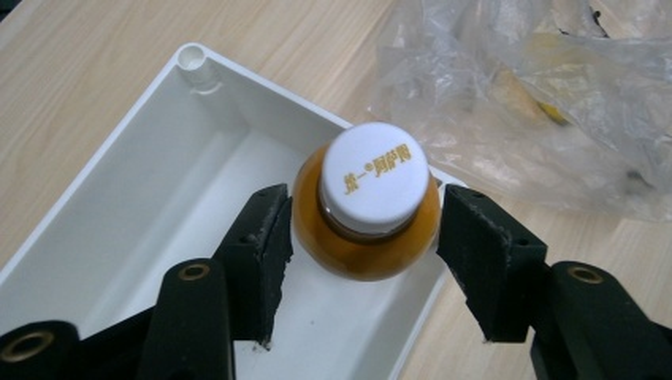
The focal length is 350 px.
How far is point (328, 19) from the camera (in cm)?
30.3
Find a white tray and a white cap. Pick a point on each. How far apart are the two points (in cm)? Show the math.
White tray: at (216, 138), depth ≈ 27.2 cm
White cap: at (374, 182), depth ≈ 7.9 cm
Difference in the image plane ≈ 11.1 cm
Depth difference = 27.2 − 7.9 = 19.3 cm
Total distance = √(difference in the image plane² + depth difference²) = √(11.1² + 19.3²) = 22.3 cm
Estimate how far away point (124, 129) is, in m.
0.194
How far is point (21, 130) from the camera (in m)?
0.284
